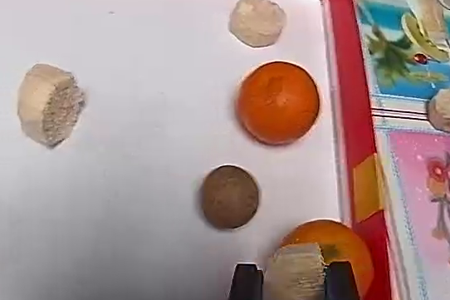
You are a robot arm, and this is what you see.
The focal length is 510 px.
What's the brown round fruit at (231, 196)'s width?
2.1 cm
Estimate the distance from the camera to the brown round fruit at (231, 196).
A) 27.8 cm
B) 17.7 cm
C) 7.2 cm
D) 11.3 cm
B
